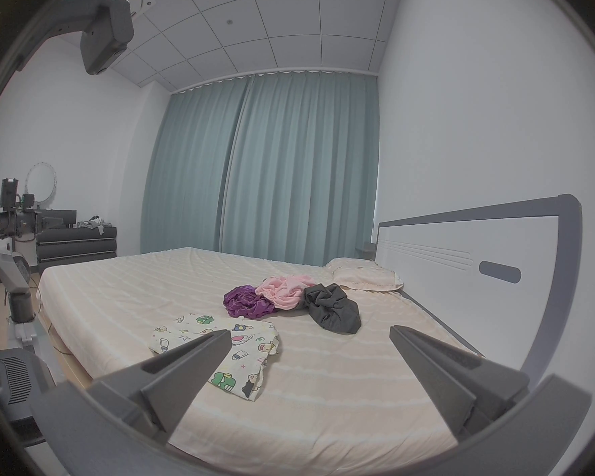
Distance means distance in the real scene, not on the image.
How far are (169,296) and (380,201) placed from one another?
69.90 inches

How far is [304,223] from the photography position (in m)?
1.865

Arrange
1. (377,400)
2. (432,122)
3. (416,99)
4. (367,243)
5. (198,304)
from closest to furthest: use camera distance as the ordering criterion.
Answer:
(377,400) → (198,304) → (432,122) → (416,99) → (367,243)

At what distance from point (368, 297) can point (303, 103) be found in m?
2.235

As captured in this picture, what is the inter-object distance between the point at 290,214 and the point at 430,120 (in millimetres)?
1491

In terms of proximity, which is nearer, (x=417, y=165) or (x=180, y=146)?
(x=417, y=165)

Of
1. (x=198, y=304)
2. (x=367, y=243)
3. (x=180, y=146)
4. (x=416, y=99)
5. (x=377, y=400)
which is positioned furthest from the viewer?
(x=180, y=146)

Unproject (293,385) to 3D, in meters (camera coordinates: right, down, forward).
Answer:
(-0.012, 0.302, 0.290)

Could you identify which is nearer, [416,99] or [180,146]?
[416,99]

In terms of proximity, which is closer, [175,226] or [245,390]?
[245,390]

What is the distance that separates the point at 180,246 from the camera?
2.107 meters

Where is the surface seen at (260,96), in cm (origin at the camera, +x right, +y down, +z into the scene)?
(-50.1, -187.9, 193.0)

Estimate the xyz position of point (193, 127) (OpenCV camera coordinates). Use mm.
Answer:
(-1505, -1587, 2071)

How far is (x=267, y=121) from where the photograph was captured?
1.917 meters

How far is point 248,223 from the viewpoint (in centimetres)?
196.2

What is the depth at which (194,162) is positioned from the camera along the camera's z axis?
2059 mm

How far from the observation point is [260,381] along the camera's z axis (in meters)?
0.283

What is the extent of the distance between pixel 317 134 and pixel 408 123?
1.073 meters

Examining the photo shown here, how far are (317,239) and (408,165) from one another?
1133 mm

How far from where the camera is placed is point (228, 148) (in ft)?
6.554

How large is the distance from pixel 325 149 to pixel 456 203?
62.20 inches

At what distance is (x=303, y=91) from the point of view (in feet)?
6.081

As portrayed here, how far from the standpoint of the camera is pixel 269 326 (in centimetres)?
45.4
